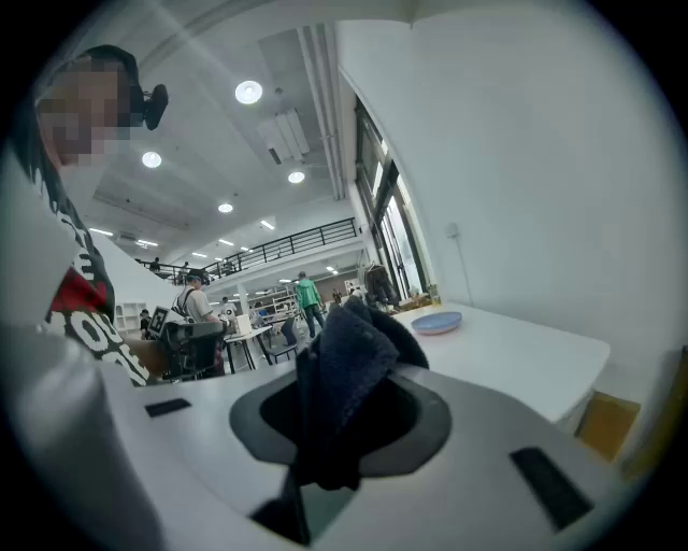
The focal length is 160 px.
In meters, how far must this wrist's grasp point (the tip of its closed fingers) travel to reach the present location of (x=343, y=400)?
0.033

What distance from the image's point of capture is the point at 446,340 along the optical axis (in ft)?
1.963

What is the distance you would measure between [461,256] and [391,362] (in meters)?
1.139

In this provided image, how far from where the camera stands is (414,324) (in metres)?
0.799

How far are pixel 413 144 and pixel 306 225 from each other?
4986 mm

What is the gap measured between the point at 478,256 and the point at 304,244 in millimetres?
5290

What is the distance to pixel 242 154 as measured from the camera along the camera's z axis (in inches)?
118.33

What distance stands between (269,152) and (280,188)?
4.446ft

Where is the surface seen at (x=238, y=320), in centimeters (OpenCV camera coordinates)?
(-137.8, 55.8, 178.8)

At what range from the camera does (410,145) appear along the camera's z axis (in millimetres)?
1059

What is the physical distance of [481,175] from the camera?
57.8cm

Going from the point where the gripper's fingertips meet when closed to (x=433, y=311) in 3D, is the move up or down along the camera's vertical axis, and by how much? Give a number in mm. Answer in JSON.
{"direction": "down", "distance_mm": 198}

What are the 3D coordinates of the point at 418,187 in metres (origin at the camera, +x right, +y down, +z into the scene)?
(0.605, -0.745, 1.202)

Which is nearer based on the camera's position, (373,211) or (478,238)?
(478,238)

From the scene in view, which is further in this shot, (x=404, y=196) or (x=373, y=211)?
(x=373, y=211)

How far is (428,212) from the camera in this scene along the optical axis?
3.900ft

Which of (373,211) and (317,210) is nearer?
(373,211)

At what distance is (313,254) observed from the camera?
540.0 cm

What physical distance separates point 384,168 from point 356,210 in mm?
2540

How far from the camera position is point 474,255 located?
2.667ft

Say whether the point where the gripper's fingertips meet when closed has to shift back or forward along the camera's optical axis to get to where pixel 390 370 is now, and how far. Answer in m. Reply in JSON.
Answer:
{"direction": "back", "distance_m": 0.021}

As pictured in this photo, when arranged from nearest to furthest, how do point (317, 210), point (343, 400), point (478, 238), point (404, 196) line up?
point (343, 400), point (478, 238), point (404, 196), point (317, 210)

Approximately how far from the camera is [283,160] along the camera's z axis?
12.149ft

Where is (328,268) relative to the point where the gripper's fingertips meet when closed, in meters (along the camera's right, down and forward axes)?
(-0.644, -0.319, 5.535)

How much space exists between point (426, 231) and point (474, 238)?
53.0 centimetres

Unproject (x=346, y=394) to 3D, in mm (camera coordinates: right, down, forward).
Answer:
(0, 67, 80)

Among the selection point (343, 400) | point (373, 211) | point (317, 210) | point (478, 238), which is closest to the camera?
point (343, 400)
